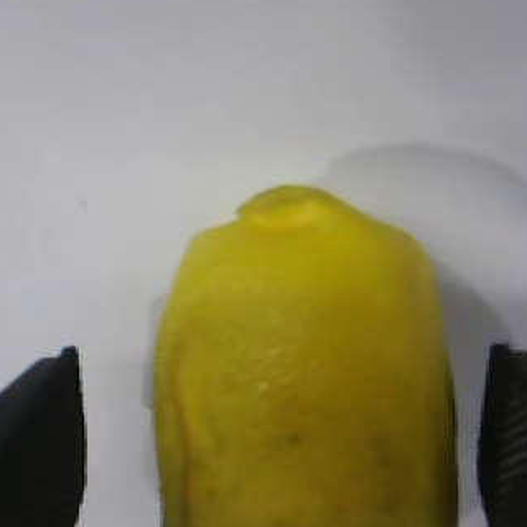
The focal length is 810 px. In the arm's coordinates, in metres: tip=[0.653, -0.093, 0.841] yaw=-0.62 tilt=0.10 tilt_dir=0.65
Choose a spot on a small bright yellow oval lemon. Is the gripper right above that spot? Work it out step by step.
Small bright yellow oval lemon: at (302, 450)
Spot straight below the gripper: (280, 406)
Error right in the image ≈ 0.001 m
Error up in the image ≈ 0.008 m (measured in the arm's xy plane; from this camera angle, the point appears below the landing spot)
Image right, in the arm's axes = (cos(yaw), sin(yaw)) = (cos(-0.62), sin(-0.62)) = (0.814, -0.581)
Image up, in the arm's axes = (-sin(yaw), cos(yaw)) = (0.581, 0.814)
Move = error right × image right + error up × image up = 0.001 × (0.814, -0.581) + 0.008 × (0.581, 0.814) = (0.005, 0.006) m
Goal = tip + move = (0.653, -0.093) + (0.005, 0.006) = (0.658, -0.087) m
Length of the move = √(0.005² + 0.006²) = 0.008 m
Lined up (within 0.02 m)? 0.008 < 0.02, so yes
